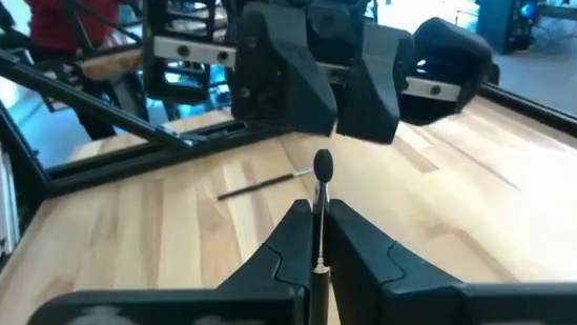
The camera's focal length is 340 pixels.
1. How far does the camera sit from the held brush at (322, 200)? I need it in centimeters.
approximately 10.2cm
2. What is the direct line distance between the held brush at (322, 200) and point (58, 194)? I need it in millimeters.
approximately 554mm
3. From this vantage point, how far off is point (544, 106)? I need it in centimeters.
approximately 47.8cm
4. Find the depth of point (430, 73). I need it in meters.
approximately 0.197m
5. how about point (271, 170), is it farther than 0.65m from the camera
nope
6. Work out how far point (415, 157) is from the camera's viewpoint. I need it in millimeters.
approximately 460mm
